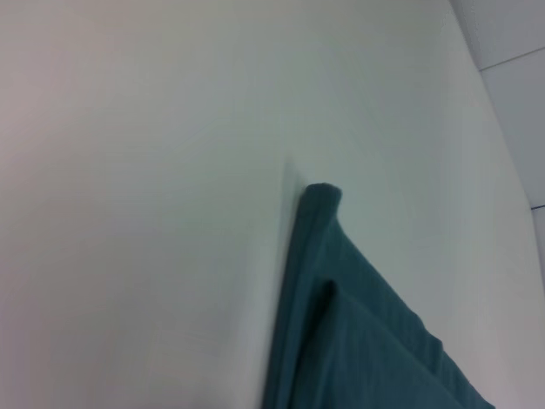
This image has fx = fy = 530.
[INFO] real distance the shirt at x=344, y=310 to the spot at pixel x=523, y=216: 36 inches
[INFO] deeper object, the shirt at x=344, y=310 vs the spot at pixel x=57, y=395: the shirt at x=344, y=310
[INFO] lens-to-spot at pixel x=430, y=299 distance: 16 inches
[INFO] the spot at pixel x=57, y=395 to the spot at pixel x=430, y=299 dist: 13 inches
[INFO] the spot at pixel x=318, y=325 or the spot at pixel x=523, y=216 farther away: the spot at pixel x=523, y=216
